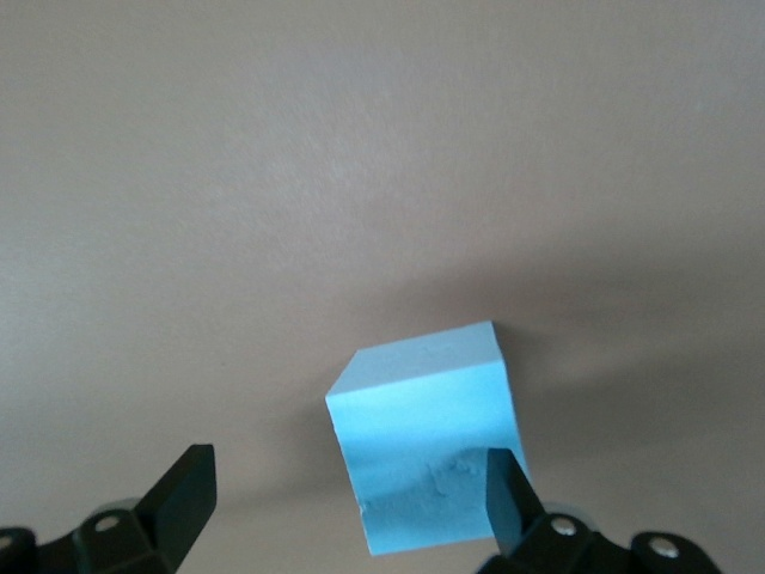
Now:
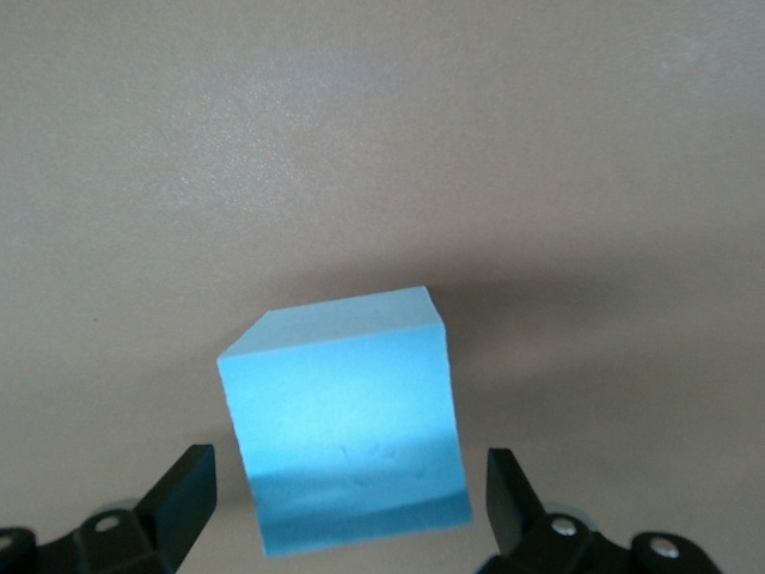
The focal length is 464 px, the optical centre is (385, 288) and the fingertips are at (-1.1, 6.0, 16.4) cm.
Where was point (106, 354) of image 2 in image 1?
[234, 391]
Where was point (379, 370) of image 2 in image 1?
[457, 401]
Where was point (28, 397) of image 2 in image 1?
[177, 427]
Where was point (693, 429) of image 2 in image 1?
out of view
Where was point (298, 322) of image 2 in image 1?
[384, 360]
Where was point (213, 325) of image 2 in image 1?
[316, 363]
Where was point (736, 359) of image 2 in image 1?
out of view
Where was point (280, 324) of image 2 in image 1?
[370, 363]
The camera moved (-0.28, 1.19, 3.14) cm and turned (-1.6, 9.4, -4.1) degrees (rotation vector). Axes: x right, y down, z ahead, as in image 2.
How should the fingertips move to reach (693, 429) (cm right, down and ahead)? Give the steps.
In image 1: out of view, so can't triangulate
Depth by eye ≈ 18.9 cm
Right of the camera ≈ 12.7 cm
Down from the camera ≈ 5.8 cm
Offset = (right, down, depth) - fingertips = (12.7, 5.8, 18.9) - (-1.1, 6.0, 16.4) = (13.8, -0.2, 2.5) cm
If I closed now, would that point be between the fingertips? no
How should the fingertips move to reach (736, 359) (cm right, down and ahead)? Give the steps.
In image 1: out of view, so can't triangulate
Depth by eye ≈ 18.5 cm
Right of the camera ≈ 14.2 cm
Down from the camera ≈ 2.8 cm
Offset = (right, down, depth) - fingertips = (14.2, 2.8, 18.5) - (-1.1, 6.0, 16.4) = (15.3, -3.2, 2.1) cm
If I closed now, would that point be between the fingertips? no
